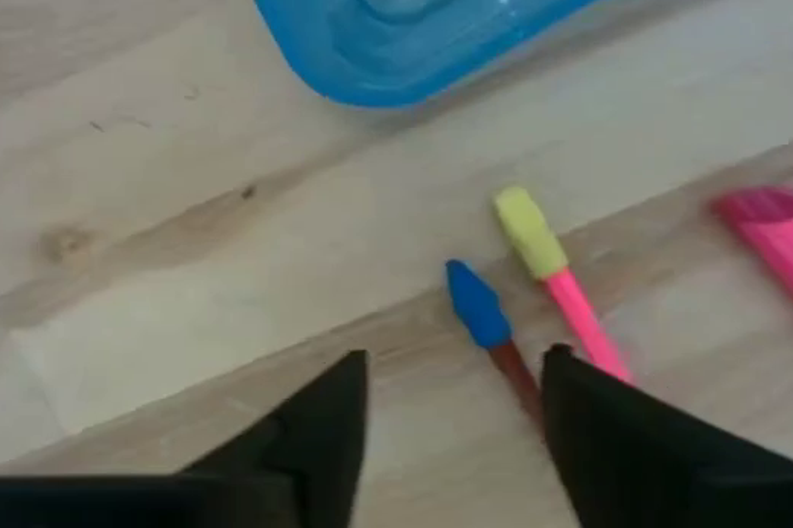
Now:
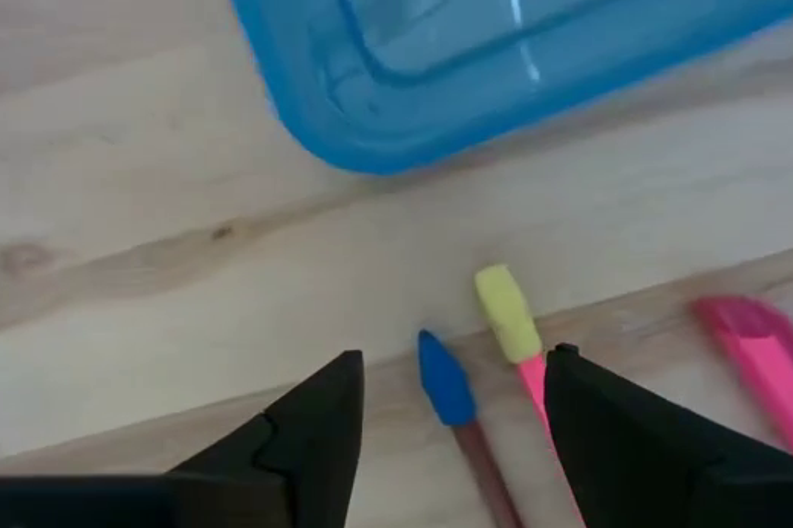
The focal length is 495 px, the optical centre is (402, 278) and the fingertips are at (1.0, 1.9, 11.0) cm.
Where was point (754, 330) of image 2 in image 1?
[779, 223]
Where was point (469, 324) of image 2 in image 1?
[494, 247]
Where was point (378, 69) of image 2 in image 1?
[376, 14]
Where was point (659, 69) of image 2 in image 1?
out of view
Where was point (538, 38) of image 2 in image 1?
out of view
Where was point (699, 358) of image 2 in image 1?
[725, 256]
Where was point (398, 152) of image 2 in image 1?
[404, 90]
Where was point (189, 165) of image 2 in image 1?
[213, 131]
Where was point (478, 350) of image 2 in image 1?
[506, 271]
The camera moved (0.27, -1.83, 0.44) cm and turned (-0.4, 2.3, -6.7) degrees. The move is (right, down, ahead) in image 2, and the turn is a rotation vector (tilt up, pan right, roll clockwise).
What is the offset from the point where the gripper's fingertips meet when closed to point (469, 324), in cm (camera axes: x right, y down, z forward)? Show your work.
Same point in image 1: (494, 247)
Lens distortion: small
With the camera's turn undone = (494, 247) rotated by (0.4, -2.3, 6.7) degrees = (477, 253)
Parallax in y = 253 - 324 = -71 px
Pixels from centre = 253 - 278 = -25 px
Depth = (focal length * move down - pixels from centre * move ahead) / parallax = (495 * (-1.83) - (-25) * 0.44) / (-71) = (-905.85 - (-11)) / (-71) = -894.85 / (-71) = 12.6 cm
Right of the camera = (x - centre x) * depth / focal length = (469 - 402) * 12.6 / 495 = 1.7 cm
Down from the camera = (y - centre y) * depth / focal length = (324 - 278) * 12.6 / 495 = 1.2 cm
From the fingertips = (right, down, depth) - fingertips = (1.7, 1.2, 12.6) - (1.0, 1.9, 11.0) = (0.7, -0.7, 1.6) cm
Would the fingertips close on that exact spot? no
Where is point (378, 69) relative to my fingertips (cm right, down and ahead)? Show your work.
Same point in image 1: (376, 14)
Lens distortion: small
With the camera's turn undone = (376, 14) rotated by (0.4, -2.3, 6.7) degrees = (387, 7)
Parallax in y = 7 - 69 = -62 px
Pixels from centre = 7 - 278 = -271 px
Depth = (focal length * move down - pixels from centre * move ahead) / parallax = (495 * (-1.83) - (-271) * 0.44) / (-62) = (-905.85 - (-119.24)) / (-62) = -786.61 / (-62) = 12.7 cm
Right of the camera = (x - centre x) * depth / focal length = (378 - 402) * 12.7 / 495 = -0.6 cm
Down from the camera = (y - centre y) * depth / focal length = (69 - 278) * 12.7 / 495 = -5.4 cm
From the fingertips = (right, down, depth) - fingertips = (-0.6, -5.4, 12.7) - (1.0, 1.9, 11.0) = (-1.6, -7.3, 1.7) cm
Would the fingertips close on that exact spot? no
